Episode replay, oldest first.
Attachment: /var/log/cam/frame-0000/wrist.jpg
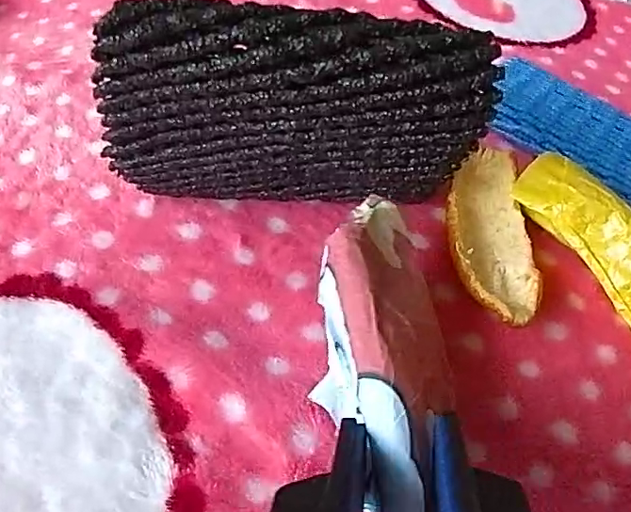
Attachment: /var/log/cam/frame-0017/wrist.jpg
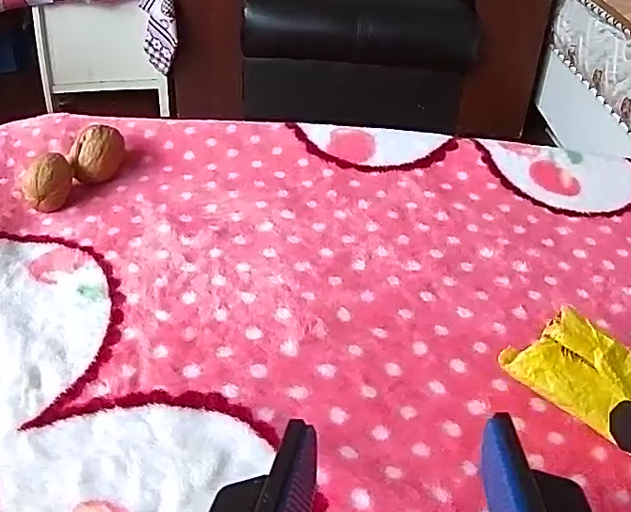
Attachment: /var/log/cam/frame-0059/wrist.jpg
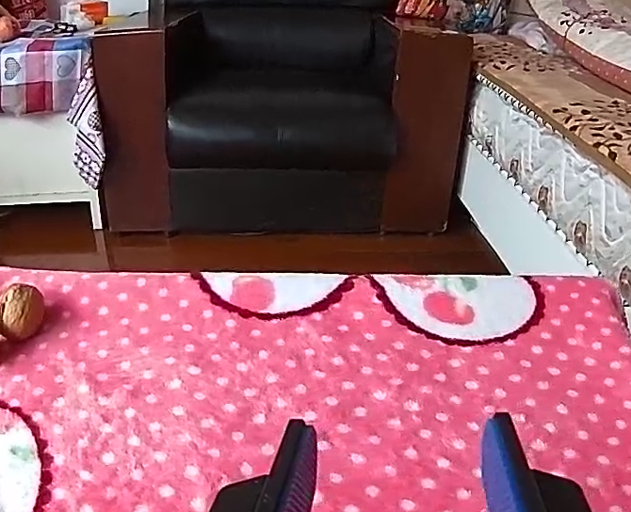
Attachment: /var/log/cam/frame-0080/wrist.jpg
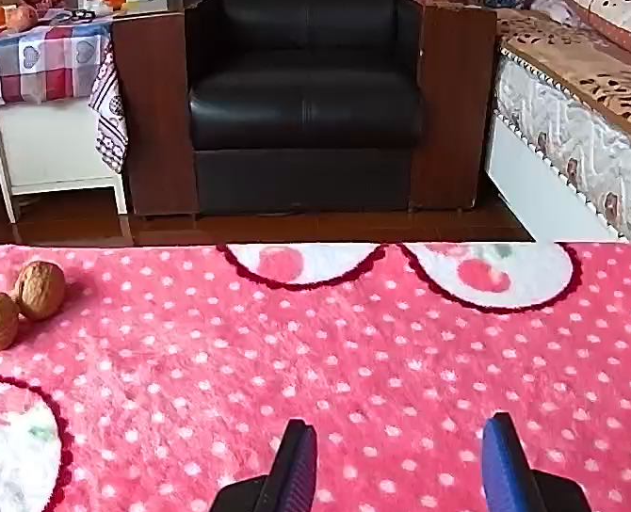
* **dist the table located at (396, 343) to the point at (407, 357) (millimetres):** 13
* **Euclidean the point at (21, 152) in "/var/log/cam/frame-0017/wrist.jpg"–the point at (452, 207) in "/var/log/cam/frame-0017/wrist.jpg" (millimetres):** 287
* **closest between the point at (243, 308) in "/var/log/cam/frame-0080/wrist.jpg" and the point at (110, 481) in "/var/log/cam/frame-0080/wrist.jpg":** point at (110, 481) in "/var/log/cam/frame-0080/wrist.jpg"
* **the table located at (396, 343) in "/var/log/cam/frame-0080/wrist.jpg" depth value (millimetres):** 326
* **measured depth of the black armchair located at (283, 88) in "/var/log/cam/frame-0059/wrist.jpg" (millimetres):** 1447
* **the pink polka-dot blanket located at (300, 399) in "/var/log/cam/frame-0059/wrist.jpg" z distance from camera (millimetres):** 318
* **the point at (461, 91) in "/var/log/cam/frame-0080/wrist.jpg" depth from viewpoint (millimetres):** 1336
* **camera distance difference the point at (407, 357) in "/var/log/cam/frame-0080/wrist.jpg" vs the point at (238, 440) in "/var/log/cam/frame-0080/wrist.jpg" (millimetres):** 48
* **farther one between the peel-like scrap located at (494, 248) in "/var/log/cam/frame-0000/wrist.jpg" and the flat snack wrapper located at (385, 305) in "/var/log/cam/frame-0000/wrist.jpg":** peel-like scrap
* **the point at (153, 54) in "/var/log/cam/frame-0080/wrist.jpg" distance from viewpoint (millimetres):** 1268
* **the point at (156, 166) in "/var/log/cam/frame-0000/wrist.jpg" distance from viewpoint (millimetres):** 162
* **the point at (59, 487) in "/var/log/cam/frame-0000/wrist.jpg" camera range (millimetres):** 124
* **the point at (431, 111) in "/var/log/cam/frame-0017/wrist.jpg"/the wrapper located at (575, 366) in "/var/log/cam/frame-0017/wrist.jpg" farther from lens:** point at (431, 111) in "/var/log/cam/frame-0017/wrist.jpg"
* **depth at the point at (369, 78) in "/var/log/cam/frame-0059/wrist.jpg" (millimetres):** 1593
